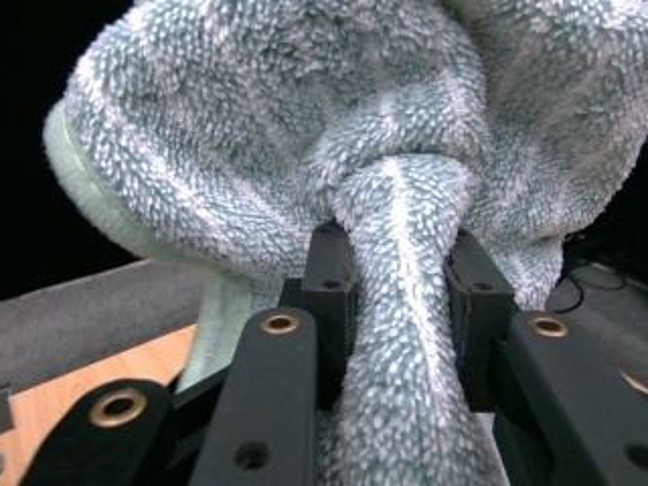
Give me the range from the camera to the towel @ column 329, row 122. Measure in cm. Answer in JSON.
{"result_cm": 9.6}

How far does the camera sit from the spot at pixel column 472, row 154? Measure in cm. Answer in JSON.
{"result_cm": 9.6}

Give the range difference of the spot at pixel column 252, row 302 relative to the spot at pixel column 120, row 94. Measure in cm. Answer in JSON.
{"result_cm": 2.4}

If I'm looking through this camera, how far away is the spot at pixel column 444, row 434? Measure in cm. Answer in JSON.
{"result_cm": 7.1}

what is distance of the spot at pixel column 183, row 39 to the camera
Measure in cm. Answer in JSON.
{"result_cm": 8.2}

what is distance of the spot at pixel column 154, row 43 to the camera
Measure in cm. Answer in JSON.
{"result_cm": 8.1}

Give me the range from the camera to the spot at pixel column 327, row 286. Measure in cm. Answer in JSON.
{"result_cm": 8.0}

